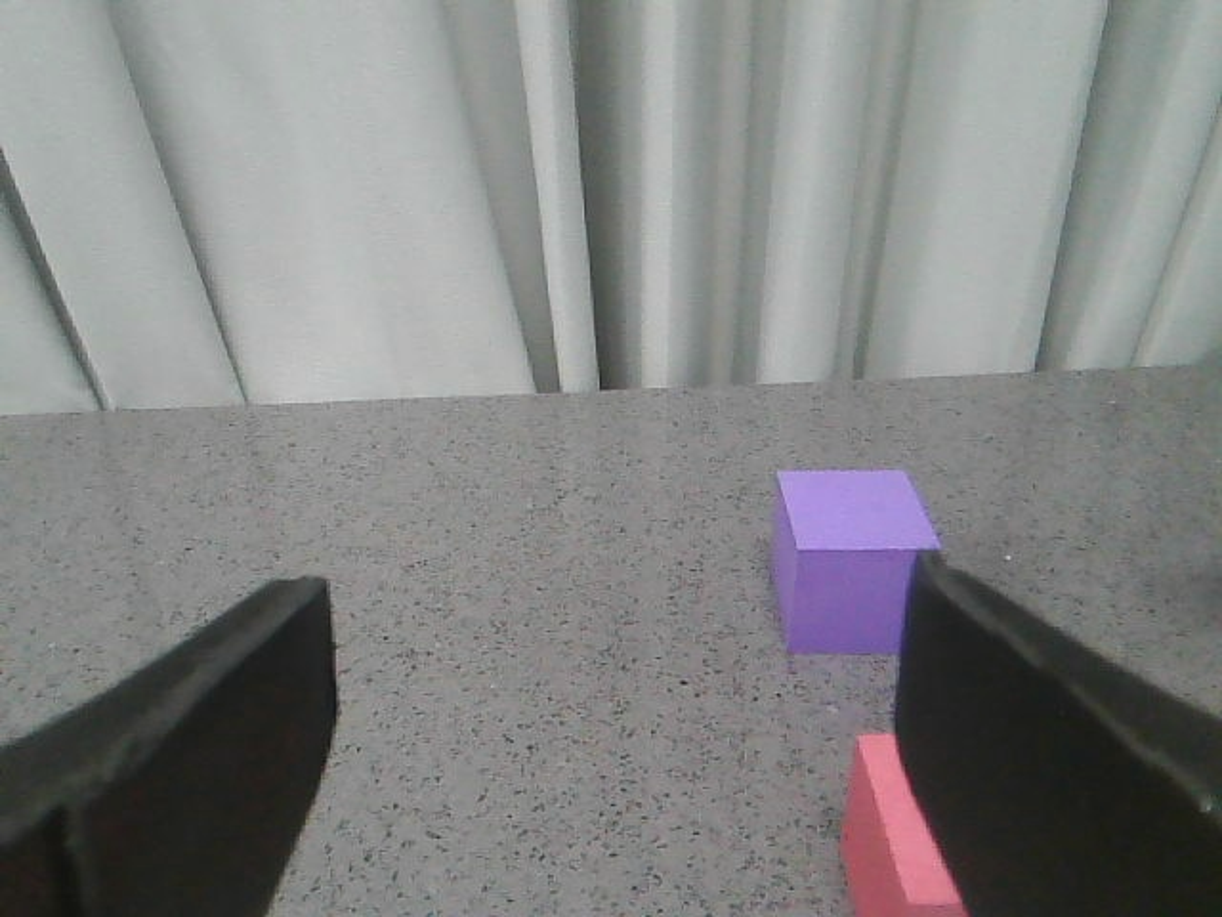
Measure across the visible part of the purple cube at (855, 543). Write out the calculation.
True size: about 8.3 cm
Edges: (855, 470), (855, 652)
Size in pixels = 652 - 470 = 182 px
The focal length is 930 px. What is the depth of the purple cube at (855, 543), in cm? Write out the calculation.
Depth = focal length * true size / size in pixels = 930 * 8.3 / 182 = 42.4 cm
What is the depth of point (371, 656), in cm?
43.1
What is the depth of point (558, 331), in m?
0.636
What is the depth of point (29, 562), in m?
0.497
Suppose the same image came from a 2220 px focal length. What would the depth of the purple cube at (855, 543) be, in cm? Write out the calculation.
Depth = focal length * true size / size in pixels = 2220 * 8.3 / 182 = 101.2 cm
